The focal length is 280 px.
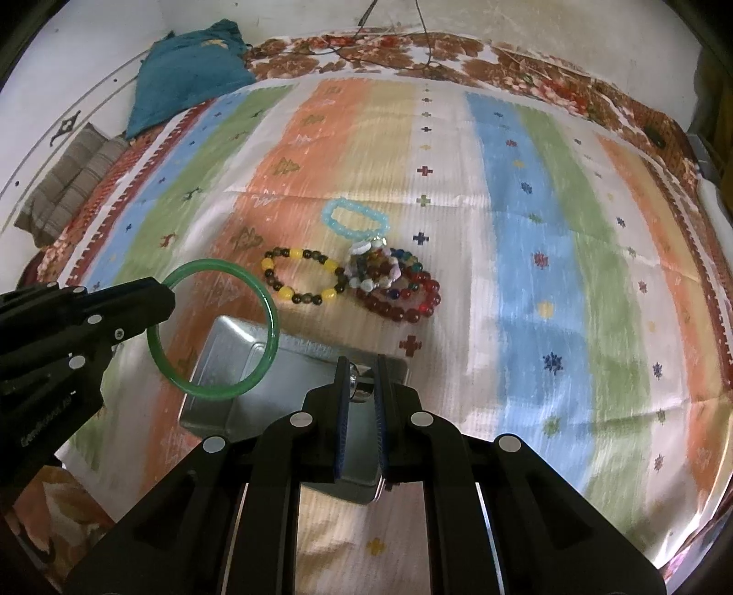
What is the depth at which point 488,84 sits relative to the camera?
18.89 inches

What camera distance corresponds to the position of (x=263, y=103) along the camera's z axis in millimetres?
462

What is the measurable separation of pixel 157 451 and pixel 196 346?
4.58 inches

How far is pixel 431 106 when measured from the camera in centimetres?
41.4

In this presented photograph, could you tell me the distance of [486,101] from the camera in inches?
17.16

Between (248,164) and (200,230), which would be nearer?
(200,230)

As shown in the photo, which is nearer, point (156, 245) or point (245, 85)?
point (156, 245)

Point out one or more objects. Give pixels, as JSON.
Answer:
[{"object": "light blue bead bracelet", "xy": [355, 220]}, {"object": "striped brown roll", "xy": [69, 183]}, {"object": "bangle", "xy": [270, 321]}, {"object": "red bead bracelet", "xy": [403, 302]}, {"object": "yellow-and-brown bead bracelet", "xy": [303, 275]}, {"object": "flowered bedspread", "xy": [412, 51]}]

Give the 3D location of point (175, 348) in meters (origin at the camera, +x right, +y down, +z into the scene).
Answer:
(-0.189, 0.049, 0.230)

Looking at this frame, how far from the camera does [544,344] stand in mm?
222

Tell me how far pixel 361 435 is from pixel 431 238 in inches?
7.82

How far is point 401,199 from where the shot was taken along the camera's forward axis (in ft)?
1.008

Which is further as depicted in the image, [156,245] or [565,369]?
[156,245]

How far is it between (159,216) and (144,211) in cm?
5.6

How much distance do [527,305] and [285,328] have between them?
0.228 meters

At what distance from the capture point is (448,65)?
51.0 cm

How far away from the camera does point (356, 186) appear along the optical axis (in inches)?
12.69

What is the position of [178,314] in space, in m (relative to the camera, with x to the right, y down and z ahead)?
(-0.195, 0.015, 0.247)
